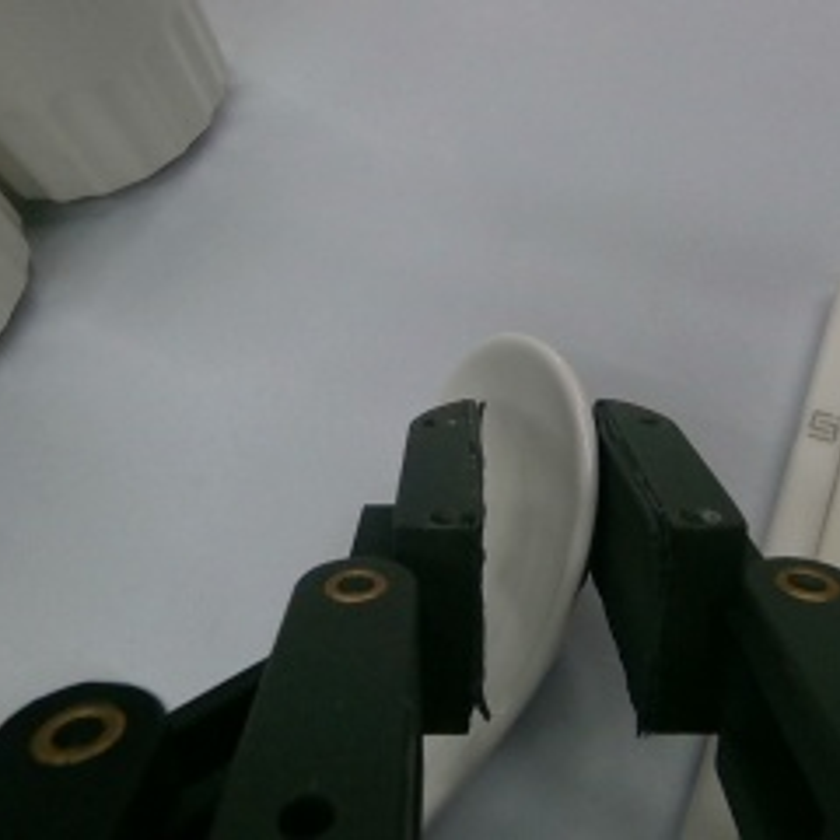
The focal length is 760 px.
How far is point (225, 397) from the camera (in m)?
0.144
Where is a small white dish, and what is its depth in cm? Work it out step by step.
Location: (516, 376)
Edges: (505, 733), (525, 338)
Apparent size = √((525 - 505)² + (733 - 338)²) = 396 px
Physical size ≈ 5.4 cm
Depth = focal length × physical size / apparent size = 760 × 5.4 / 396 = 10.4 cm
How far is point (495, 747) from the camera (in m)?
0.107
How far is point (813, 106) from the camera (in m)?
0.157
